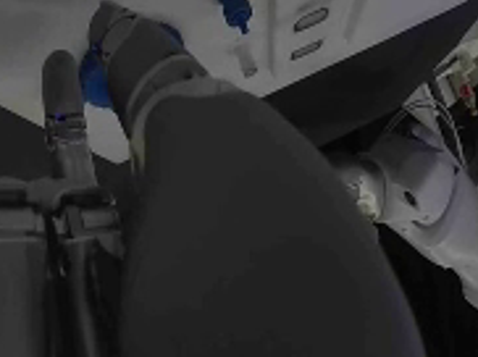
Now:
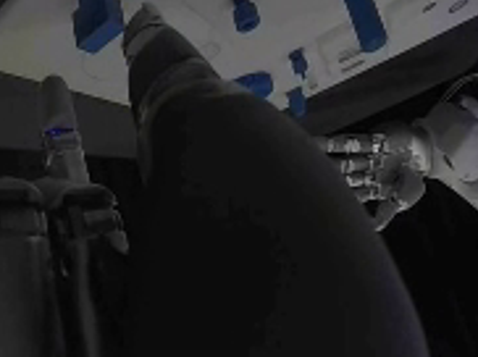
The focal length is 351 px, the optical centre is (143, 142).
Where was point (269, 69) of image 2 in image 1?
[179, 21]
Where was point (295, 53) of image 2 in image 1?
out of view
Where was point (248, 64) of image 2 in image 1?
out of view
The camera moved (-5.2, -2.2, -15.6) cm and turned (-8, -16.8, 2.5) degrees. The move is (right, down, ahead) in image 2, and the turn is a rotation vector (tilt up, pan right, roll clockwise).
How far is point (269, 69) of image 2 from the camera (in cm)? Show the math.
Same point in image 1: (179, 21)
Lens distortion: too large to triangulate
Depth ≈ 31.6 cm
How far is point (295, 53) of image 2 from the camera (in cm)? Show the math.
Same point in image 1: out of view, so can't triangulate
Depth ≈ 28.9 cm
